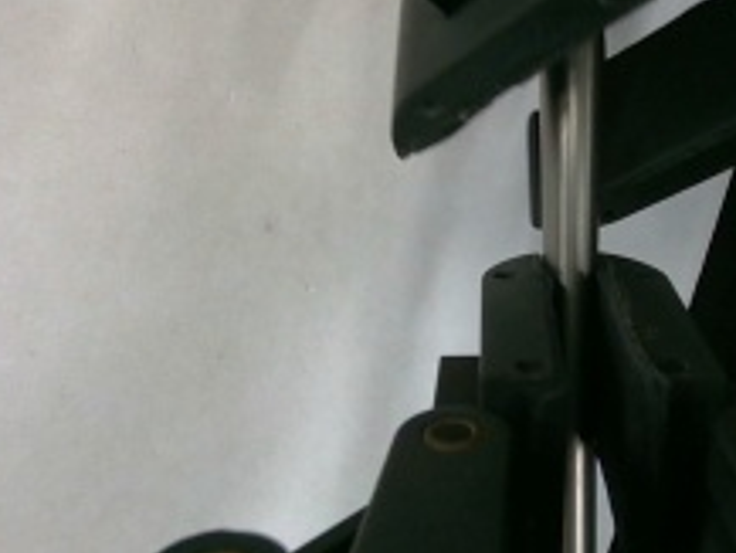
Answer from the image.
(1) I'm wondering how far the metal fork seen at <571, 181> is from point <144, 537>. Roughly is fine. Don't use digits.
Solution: eleven centimetres
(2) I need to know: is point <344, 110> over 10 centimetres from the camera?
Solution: yes
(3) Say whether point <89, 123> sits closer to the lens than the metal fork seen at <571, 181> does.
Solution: no
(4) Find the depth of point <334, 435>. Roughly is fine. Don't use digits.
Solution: fifteen centimetres
